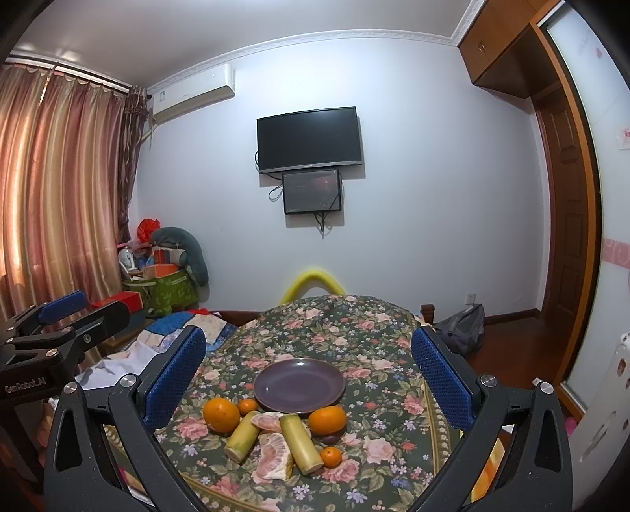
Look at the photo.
What's the z-distance of the grey bag at column 460, row 327 from the camera? Reply in plain English.
1.31 metres, roughly.

how far past the empty purple plate at column 299, row 385 is the point at column 310, row 188, depth-wise
Reply in plain English.
It's 1.09 metres farther away.

How much deeper does the point at column 338, row 232 sit in the image than the floral-cloth table at column 354, row 335? Reply in plain English.
The gap is 0.96 metres.

